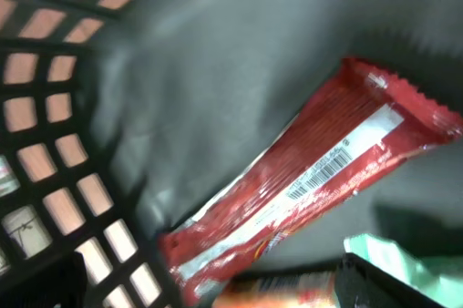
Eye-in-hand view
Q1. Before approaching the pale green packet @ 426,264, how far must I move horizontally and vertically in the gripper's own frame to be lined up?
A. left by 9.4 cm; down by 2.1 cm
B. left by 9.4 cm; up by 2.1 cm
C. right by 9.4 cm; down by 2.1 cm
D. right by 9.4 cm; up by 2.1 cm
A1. C. right by 9.4 cm; down by 2.1 cm

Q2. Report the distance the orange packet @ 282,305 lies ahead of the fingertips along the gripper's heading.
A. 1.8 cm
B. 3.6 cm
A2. B. 3.6 cm

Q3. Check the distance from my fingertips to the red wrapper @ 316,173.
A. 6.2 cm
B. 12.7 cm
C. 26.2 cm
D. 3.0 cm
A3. A. 6.2 cm

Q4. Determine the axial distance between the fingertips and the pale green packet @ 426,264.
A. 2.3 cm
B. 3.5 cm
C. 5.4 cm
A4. A. 2.3 cm

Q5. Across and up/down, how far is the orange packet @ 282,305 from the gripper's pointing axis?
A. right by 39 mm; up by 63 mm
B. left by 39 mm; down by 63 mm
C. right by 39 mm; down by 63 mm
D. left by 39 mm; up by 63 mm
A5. C. right by 39 mm; down by 63 mm

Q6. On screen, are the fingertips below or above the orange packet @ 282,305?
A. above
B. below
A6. A. above

